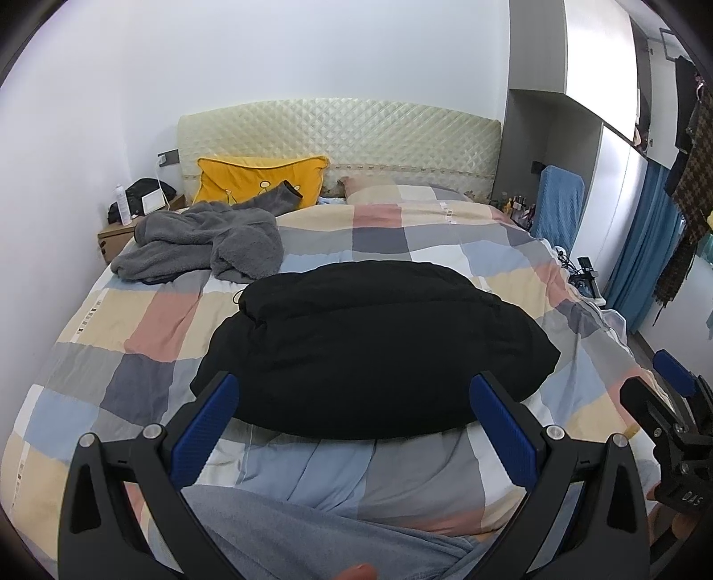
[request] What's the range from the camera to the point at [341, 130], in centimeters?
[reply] About 113.3 cm.
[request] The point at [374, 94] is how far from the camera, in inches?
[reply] About 43.1 in.
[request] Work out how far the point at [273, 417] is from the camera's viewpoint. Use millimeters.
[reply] About 293 mm.
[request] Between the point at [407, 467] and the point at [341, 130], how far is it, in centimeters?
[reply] About 130.7 cm.
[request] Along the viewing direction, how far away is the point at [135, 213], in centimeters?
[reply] About 104.6 cm.
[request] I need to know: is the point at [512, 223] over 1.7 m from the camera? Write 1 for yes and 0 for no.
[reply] 0
